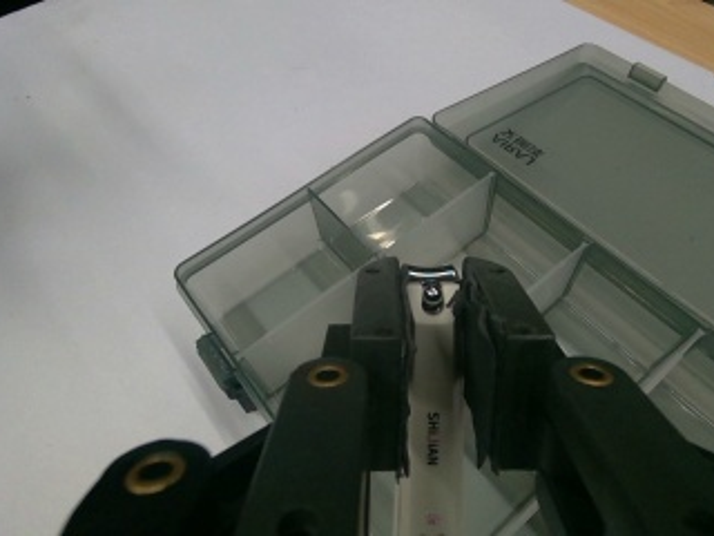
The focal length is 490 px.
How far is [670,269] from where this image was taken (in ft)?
0.69

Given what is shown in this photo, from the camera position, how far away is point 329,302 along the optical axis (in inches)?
7.21

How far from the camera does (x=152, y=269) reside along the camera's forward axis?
0.814ft

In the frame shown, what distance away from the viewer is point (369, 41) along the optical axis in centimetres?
32.9

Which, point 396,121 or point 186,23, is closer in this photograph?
point 396,121

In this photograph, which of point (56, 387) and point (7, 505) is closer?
point (7, 505)

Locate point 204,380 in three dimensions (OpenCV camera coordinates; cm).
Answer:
(-6.5, 4.8, 21.3)

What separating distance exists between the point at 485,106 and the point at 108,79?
25.2 cm

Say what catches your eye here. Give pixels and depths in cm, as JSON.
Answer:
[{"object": "metal lever", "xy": [431, 387], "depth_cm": 8.5}]

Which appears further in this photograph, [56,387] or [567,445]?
[56,387]

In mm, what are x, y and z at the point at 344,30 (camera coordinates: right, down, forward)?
(-8, -166, 339)

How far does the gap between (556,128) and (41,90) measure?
1.091 ft

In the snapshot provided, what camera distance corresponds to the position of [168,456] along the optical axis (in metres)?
0.06

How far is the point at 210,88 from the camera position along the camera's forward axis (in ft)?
1.05

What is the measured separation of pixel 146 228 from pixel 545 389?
0.785 feet

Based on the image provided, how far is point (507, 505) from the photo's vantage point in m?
0.17

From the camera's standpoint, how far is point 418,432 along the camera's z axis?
0.09 metres

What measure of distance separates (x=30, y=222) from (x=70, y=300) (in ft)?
0.21
